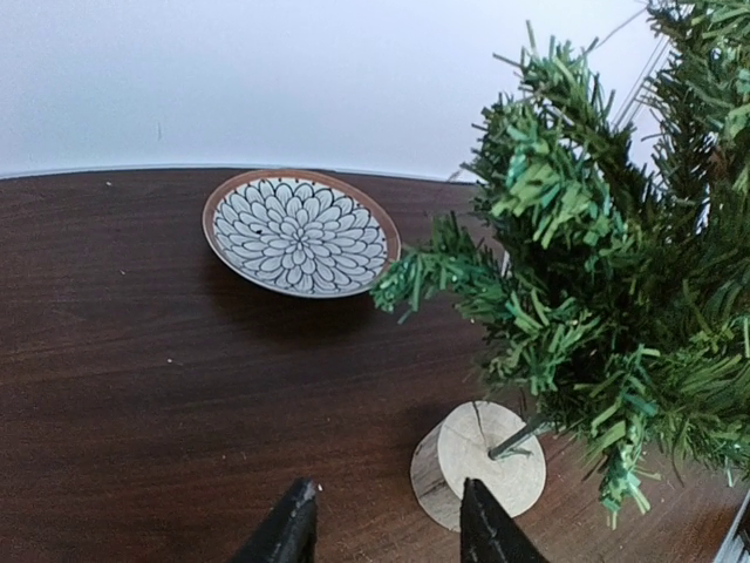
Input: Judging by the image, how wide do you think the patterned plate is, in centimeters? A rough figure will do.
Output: 20
